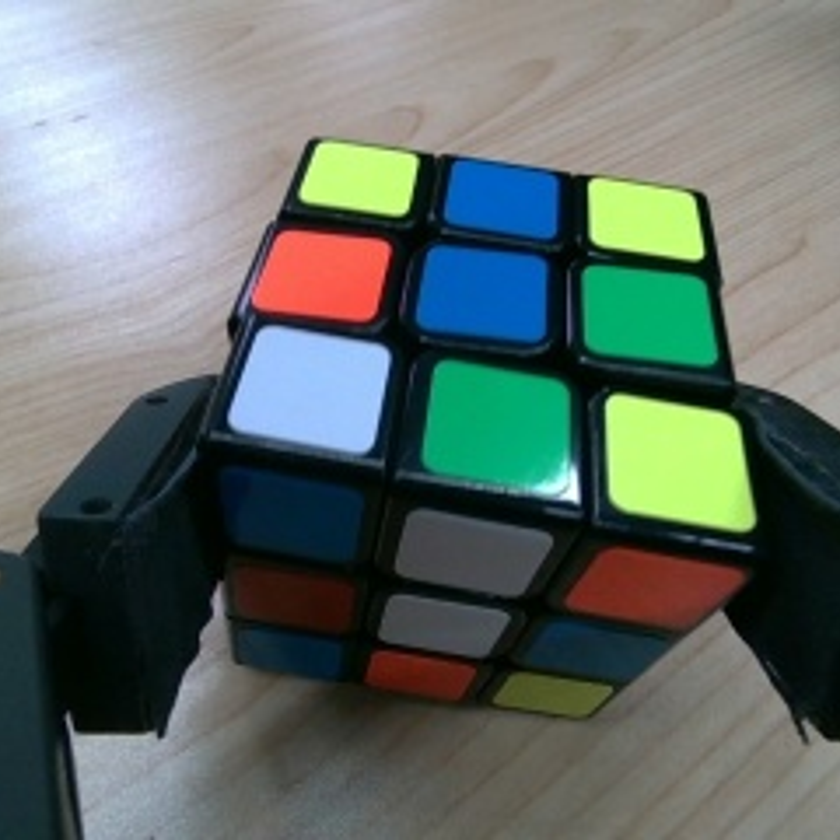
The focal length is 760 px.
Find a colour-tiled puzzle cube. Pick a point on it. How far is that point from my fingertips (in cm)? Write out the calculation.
Where the fingertips would meet: at (446, 463), depth: about 11.2 cm
Colour-tiled puzzle cube: at (484, 428), depth: about 7.4 cm
Ahead = object depth - fingertip depth = 7.4 - 11.2 = -3.8 cm
Right of the fingertips: about 0.0 cm
Down from the fingertips: about -0.6 cm
Straight-line distance = sqrt(ahead^2 + right^2 + down^2) = sqrt((-3.8)^2 + 0.0^2 + (-0.6)^2) = 3.8 cm
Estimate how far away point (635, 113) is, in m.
0.212
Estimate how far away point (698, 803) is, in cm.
10.8
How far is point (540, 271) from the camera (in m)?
0.086
